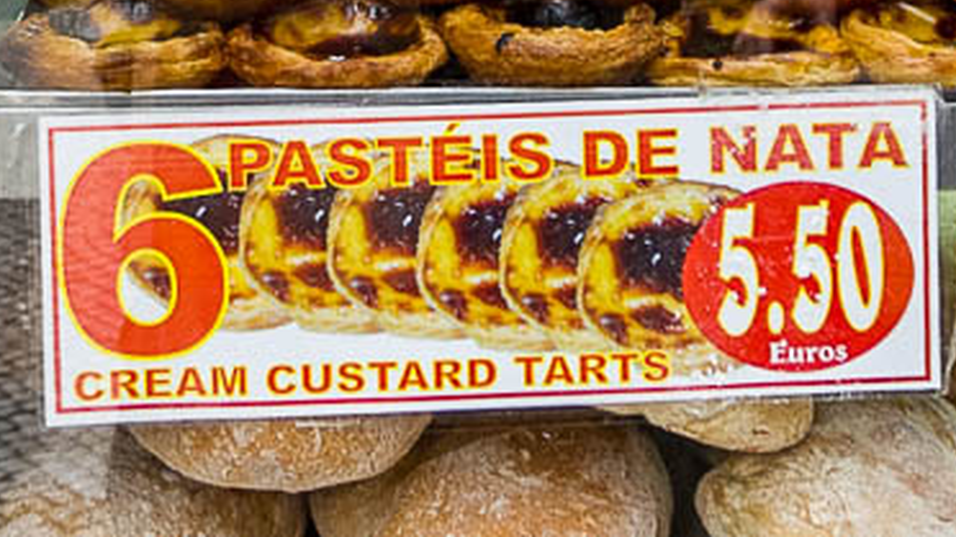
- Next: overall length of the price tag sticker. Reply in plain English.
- It's 29.0 cm long.
